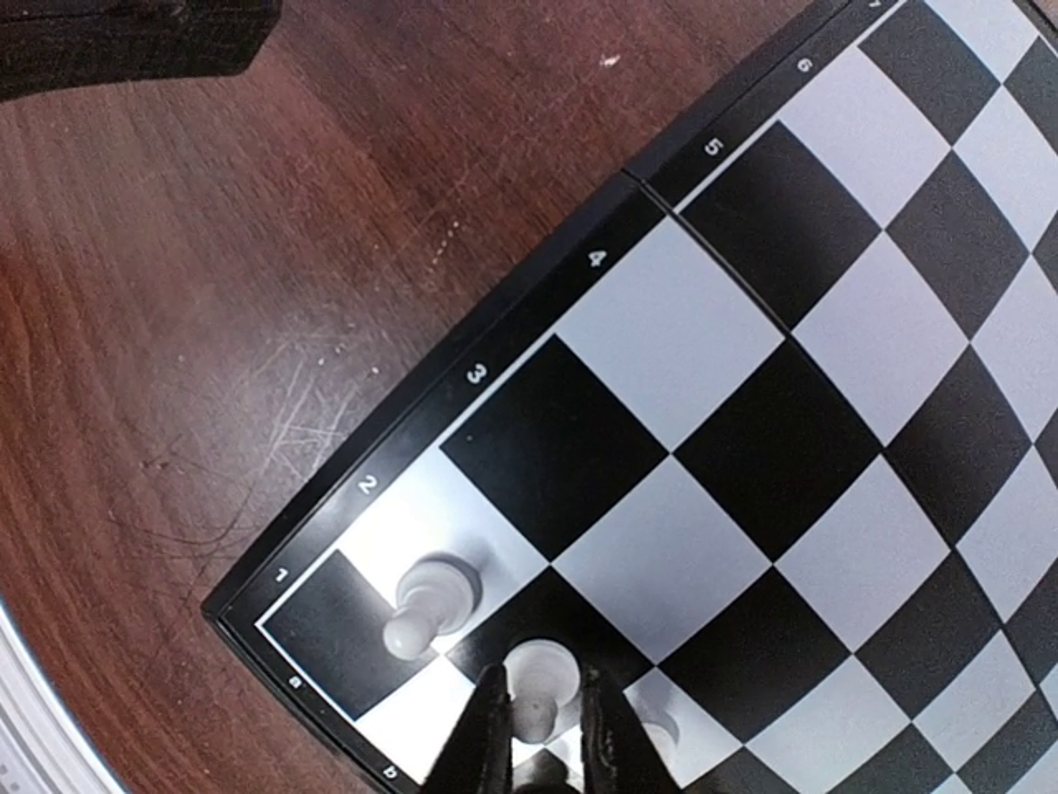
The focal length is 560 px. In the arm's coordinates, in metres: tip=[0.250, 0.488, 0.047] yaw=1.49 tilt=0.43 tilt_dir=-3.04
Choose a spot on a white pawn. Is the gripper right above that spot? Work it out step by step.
White pawn: at (438, 594)
Where the gripper would land: (546, 693)
Offset right in the picture ≈ -0.021 m
Offset up in the picture ≈ 0.017 m
Picture right, in the arm's axes = (cos(yaw), sin(yaw)) = (cos(1.49), sin(1.49)) = (0.081, 0.997)
Picture up, in the arm's axes = (-sin(yaw), cos(yaw)) = (-0.997, 0.081)
Move = offset right × picture right + offset up × picture up = -0.021 × (0.081, 0.997) + 0.017 × (-0.997, 0.081) = (-0.019, -0.020) m
Goal = tip + move = (0.250, 0.488) + (-0.019, -0.020) = (0.231, 0.468) m
Distance to move = √((-0.019)² + (-0.020)²) = 0.028 m
Lined up (within 0.02 m)? 0.028 ≥ 0.02, so no
